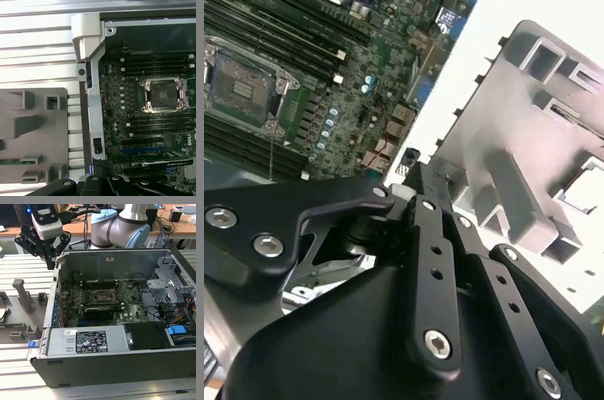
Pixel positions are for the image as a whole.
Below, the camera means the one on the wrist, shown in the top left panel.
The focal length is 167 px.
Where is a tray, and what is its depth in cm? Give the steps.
Pixel: (33, 126)
Edge pixels: (14, 89), (16, 182)
Span in pixels = √((16 - 14)² + (182 - 89)²) = 93 px
True span ≈ 20.4 cm
Distance from the camera = focal length × true span / span in pixels = 167 × 20.4 / 93 = 36.6 cm
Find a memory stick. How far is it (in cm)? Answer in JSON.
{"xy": [4, 161], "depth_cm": 35.3}
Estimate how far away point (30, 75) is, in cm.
37.6
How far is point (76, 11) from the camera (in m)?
0.38
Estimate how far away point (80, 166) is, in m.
0.37
